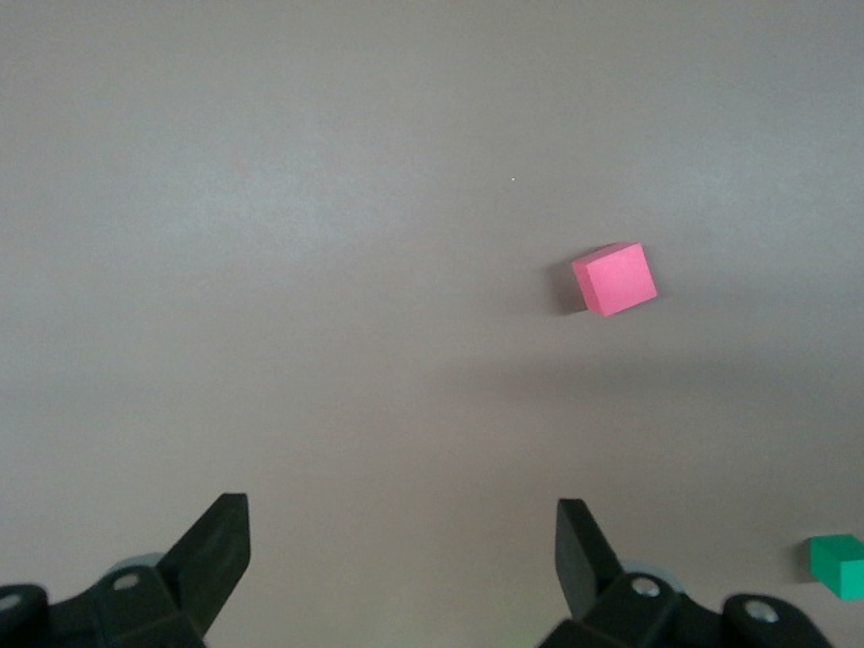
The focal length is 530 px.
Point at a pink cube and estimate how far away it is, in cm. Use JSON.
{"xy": [613, 276], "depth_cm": 53.6}
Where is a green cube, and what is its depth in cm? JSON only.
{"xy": [834, 554], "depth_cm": 61.3}
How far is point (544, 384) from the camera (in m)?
0.616
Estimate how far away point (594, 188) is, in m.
0.578
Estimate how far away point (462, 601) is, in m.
0.665
